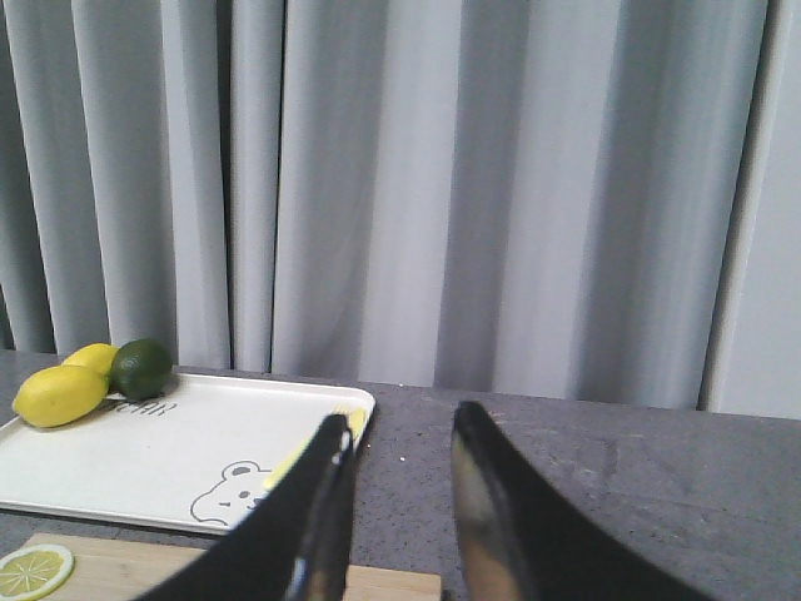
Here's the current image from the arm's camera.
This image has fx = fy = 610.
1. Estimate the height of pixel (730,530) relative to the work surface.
0.0 cm
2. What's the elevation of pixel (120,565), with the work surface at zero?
1.9 cm
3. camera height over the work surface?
35.6 cm
